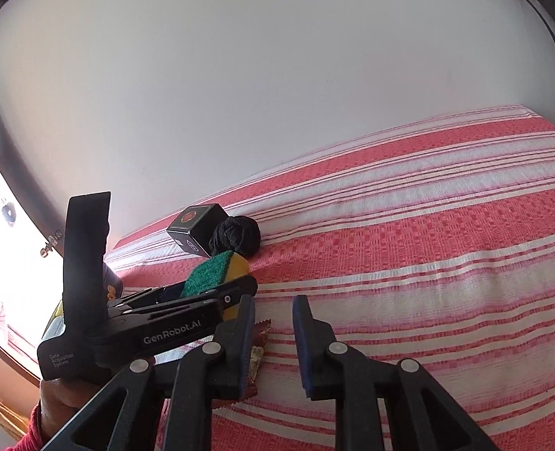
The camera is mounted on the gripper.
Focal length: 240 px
<question>what is distance of the wrapper at (x=259, y=338) to the camera
Use a full sentence.</question>
<answer>The depth at the wrapper at (x=259, y=338) is 146mm.</answer>
<question>how far away is the can at (x=112, y=287) from the camera in this shot
Use a full sentence.</question>
<answer>Along the camera's viewing axis, the can at (x=112, y=287) is 330mm out.</answer>
<question>How much distance separates the camera from pixel (x=263, y=113)? Use a full sentence.</question>
<answer>The camera is separated from pixel (x=263, y=113) by 354mm.</answer>
<question>Along the viewing direction, how far away is pixel (x=402, y=273)? Use a full sentence.</question>
<answer>The photo places pixel (x=402, y=273) at a depth of 132mm.</answer>
<question>Which one's nearer, pixel (x=122, y=69) or pixel (x=330, y=200)? Use a full sentence.</question>
<answer>Between pixel (x=122, y=69) and pixel (x=330, y=200), the lens is nearest to pixel (x=330, y=200).</answer>
<question>Which object, pixel (x=121, y=69) or pixel (x=112, y=208), has more distance to the camera? Use a full sentence.</question>
<answer>Of pixel (x=121, y=69) and pixel (x=112, y=208), the more distant from the viewpoint is pixel (x=112, y=208).</answer>
<question>What distance separates pixel (x=438, y=172) from the camera? Use a full sentence.</question>
<answer>The camera sees pixel (x=438, y=172) at a depth of 184mm.</answer>
